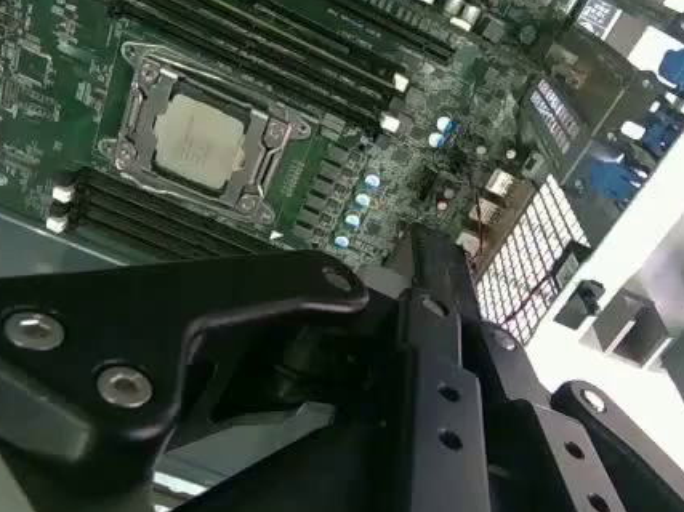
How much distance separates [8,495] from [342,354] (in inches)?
2.26

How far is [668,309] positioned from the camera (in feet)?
1.281

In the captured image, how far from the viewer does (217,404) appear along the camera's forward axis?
0.104 m

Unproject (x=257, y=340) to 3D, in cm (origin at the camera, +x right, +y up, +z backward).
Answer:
(-1.4, -1.4, -10.3)

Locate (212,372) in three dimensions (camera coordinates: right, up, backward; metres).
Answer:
(-0.020, -0.018, -0.097)

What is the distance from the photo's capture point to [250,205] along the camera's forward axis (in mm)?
365

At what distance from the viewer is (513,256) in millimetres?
305

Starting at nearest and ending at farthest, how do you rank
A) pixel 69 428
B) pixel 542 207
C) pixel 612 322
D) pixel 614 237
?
pixel 69 428 < pixel 614 237 < pixel 542 207 < pixel 612 322

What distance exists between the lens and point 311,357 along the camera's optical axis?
111 mm

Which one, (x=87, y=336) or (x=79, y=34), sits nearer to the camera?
(x=87, y=336)

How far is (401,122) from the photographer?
333 millimetres

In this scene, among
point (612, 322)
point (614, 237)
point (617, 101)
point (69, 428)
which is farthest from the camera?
point (612, 322)

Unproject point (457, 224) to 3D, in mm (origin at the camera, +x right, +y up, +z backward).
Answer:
(63, 17, -347)

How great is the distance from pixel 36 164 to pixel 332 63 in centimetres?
17.9

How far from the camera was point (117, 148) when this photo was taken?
0.355 metres

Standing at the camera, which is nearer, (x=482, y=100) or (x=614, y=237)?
(x=614, y=237)

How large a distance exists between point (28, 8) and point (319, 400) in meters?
0.302

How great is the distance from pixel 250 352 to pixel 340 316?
0.055 feet

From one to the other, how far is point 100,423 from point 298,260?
55mm

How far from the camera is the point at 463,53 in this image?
0.319 meters

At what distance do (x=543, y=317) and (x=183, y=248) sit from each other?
239 mm

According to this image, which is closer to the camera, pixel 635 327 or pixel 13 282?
pixel 13 282

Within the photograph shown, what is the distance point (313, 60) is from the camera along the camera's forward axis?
326 millimetres
